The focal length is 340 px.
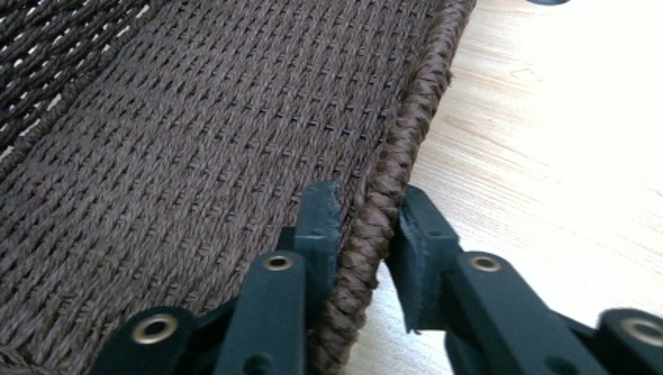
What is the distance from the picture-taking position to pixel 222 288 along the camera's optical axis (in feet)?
0.577

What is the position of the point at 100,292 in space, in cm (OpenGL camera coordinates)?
(-12.4, -5.7, -18.2)

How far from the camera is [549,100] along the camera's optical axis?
0.223 metres

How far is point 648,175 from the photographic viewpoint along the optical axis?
0.195 m

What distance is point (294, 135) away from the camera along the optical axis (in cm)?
21.3

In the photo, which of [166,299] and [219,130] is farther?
[219,130]

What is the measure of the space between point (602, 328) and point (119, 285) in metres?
0.206

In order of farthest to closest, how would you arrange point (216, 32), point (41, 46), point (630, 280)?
1. point (216, 32)
2. point (41, 46)
3. point (630, 280)

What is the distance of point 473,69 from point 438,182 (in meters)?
0.093

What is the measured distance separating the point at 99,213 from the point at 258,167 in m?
0.100

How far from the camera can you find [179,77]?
243 mm

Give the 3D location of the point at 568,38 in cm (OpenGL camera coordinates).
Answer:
(17.1, 10.7, -24.3)

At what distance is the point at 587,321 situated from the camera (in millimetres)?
167

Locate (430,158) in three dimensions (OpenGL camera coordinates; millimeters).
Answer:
(63, 18, -213)

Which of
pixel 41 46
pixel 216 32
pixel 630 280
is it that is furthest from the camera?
pixel 216 32

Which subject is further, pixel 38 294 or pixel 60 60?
pixel 60 60

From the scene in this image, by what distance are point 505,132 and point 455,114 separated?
0.033m

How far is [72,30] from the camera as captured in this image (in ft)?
0.744

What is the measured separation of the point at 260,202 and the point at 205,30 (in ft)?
0.517

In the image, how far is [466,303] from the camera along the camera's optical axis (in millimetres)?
63

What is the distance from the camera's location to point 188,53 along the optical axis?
0.831ft

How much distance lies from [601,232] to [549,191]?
3.3cm

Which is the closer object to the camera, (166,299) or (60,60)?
(166,299)
